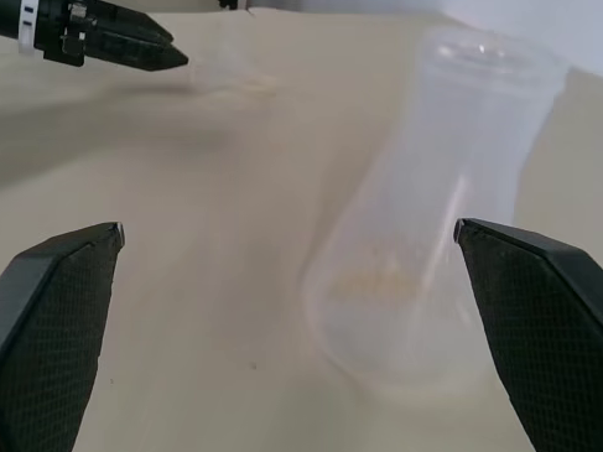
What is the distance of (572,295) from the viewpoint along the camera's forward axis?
70 millimetres

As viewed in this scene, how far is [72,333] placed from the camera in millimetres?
73

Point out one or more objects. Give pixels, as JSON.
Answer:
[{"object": "bottle", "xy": [440, 206]}]

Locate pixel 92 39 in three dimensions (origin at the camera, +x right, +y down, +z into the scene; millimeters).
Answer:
(-139, -125, 313)

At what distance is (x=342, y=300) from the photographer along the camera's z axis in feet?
0.750

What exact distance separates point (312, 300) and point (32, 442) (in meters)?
0.170

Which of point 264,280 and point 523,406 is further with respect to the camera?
point 264,280

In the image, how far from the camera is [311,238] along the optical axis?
0.847 ft

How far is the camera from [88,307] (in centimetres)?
8.0

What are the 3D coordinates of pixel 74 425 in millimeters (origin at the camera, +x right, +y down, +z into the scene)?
(-35, 31, 74)

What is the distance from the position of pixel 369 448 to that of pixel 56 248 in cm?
13.8

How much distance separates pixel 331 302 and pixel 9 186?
0.199 meters

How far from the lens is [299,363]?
20.0 cm

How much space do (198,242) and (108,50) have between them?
16.5 centimetres

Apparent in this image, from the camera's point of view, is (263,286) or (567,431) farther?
(263,286)

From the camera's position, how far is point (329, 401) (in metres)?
0.188

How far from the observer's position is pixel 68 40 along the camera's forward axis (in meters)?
0.310

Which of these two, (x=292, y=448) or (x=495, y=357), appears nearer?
(x=495, y=357)
